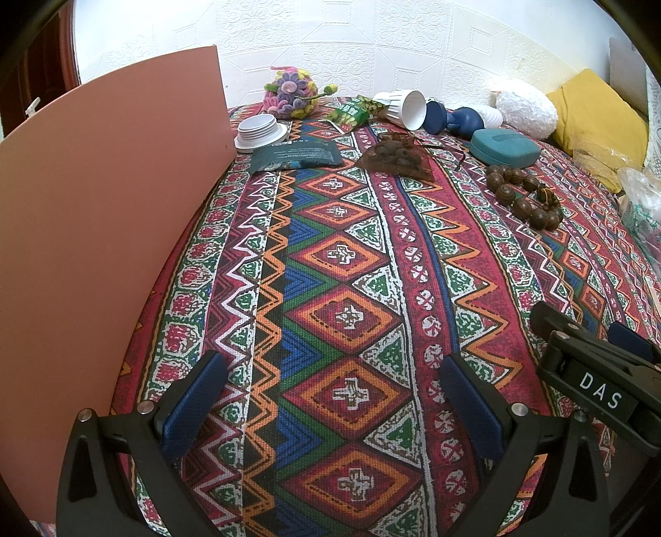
- What's the 3D distance the surface at (332,389) to the surface at (308,168)?
[a] 0.197 m [b] 0.337 m [c] 0.577 m
- a
- Find the distance between the surface at (380,376) and the camera.
[a] 0.109 m [b] 0.064 m
- a
- Tell me the distance between the camera and the surface at (334,369).
[a] 0.041 m [b] 0.068 m [c] 0.112 m
- c
- How far is the surface at (243,454) from me, looking through this camera?
[a] 0.060 m [b] 0.086 m
- b
- Depth of the surface at (332,389) from the viewer?
[a] 0.262 m [b] 0.106 m [c] 0.068 m [d] 0.167 m
- b
- Tell me the distance between the camera and the surface at (308,168).
[a] 0.227 m [b] 0.127 m [c] 0.725 m [d] 0.406 m
- a
- Tell me the distance from the viewpoint to the surface at (243,147).
[a] 0.941 m [b] 0.485 m [c] 0.249 m [d] 1.829 m
- c
- what is distance between the surface at (334,369) and the surface at (256,98)
[a] 0.503 m [b] 0.287 m
- a
